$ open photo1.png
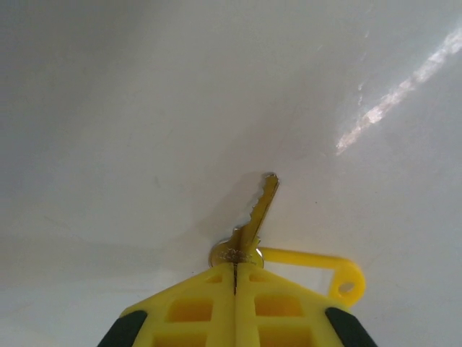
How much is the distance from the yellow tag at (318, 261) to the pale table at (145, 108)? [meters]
~0.072 m
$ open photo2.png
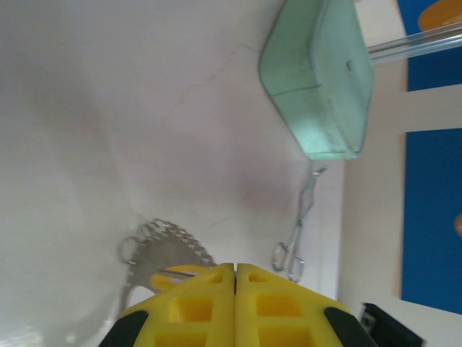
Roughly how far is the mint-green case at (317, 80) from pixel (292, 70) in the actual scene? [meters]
~0.038 m
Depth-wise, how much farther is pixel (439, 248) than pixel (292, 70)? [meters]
~0.249 m
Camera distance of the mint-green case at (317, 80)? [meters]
~0.388 m
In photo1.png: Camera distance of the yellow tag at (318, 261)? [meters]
~0.094 m
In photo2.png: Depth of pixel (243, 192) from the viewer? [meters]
~0.394 m
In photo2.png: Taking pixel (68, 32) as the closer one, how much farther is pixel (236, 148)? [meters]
~0.164 m
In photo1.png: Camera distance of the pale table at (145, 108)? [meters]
~0.073 m
